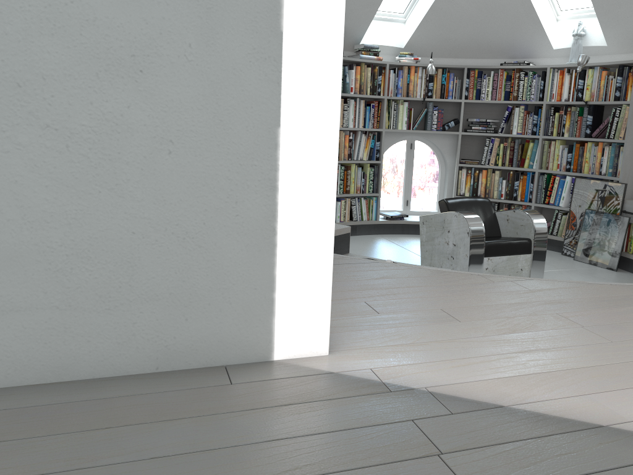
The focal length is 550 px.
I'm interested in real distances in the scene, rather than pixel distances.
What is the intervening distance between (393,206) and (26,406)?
32809 mm

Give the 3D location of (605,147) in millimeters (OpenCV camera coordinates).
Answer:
(3007, -765, 5702)

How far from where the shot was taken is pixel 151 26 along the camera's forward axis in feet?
4.13

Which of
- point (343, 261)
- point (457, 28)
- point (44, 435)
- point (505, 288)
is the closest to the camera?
point (44, 435)

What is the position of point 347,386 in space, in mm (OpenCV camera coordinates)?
(78, 415, 1378)

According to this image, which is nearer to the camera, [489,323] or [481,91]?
[489,323]

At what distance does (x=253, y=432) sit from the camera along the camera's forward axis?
1.16 meters

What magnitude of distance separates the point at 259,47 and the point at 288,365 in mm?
828

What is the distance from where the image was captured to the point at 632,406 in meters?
1.34

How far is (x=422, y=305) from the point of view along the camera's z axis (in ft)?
6.63

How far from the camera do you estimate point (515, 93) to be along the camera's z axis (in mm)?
6302

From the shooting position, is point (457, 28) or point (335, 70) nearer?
point (335, 70)

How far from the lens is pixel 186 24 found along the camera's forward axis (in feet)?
4.20

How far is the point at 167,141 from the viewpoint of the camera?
4.31ft

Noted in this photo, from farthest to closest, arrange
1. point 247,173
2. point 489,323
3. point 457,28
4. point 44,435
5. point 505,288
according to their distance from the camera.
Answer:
point 457,28 > point 505,288 > point 489,323 > point 247,173 > point 44,435

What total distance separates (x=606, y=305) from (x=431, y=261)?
272cm

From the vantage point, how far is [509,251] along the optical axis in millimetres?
4532

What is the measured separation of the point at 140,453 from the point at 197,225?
539 millimetres

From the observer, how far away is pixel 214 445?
1.11 m

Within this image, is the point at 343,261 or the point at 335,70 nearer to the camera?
the point at 335,70

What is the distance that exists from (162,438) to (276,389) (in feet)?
1.02

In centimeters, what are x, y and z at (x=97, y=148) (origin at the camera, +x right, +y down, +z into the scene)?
(-51, -17, 127)

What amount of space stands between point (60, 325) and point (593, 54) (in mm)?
6295
